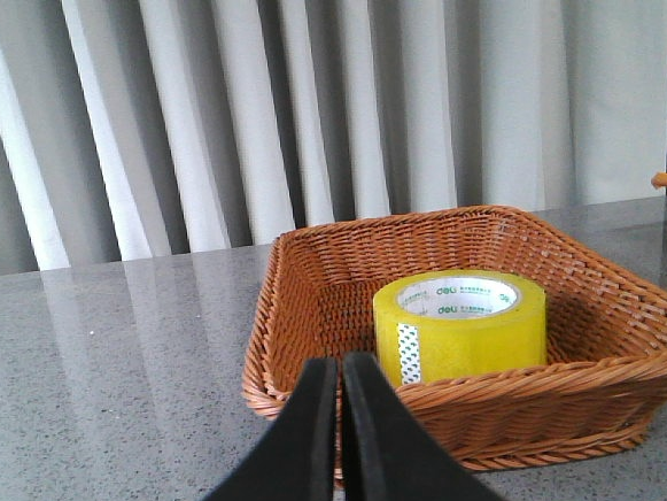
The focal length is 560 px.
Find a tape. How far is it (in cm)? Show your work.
Location: (449, 322)
Endpoints: (375, 333), (544, 312)
Apparent span = sqrt((544 - 375)^2 + (333 - 312)^2) = 170 px
Actual span: about 10.2 cm
Distance from the camera = focal length * actual span / apparent span = 560 * 10.2 / 170 = 33.6 cm
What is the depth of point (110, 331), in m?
0.533
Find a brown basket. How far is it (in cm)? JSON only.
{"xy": [628, 344], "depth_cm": 33.5}
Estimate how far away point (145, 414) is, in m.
0.385
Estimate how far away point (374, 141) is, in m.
0.752
